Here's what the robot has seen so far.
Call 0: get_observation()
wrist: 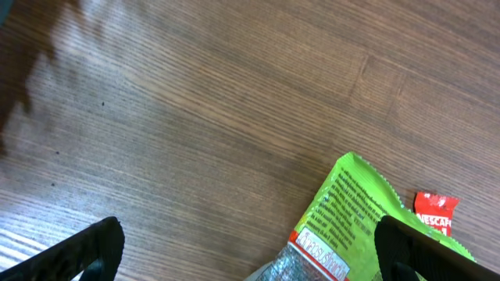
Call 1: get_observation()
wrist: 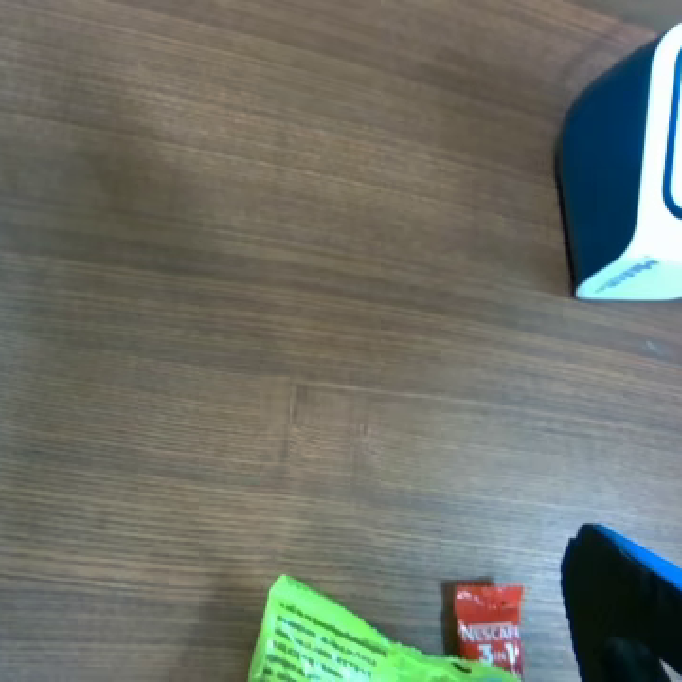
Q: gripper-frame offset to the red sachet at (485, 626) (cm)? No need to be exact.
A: Right 10 centimetres / down 17 centimetres / forward 13 centimetres
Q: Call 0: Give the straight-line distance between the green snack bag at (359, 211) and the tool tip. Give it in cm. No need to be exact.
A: ~11 centimetres
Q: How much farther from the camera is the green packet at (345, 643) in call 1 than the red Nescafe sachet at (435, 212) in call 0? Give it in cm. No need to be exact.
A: 5 centimetres
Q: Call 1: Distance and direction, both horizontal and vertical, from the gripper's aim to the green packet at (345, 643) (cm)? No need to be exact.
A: Right 3 centimetres / down 15 centimetres
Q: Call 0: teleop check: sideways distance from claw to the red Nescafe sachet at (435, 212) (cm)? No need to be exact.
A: Right 15 centimetres
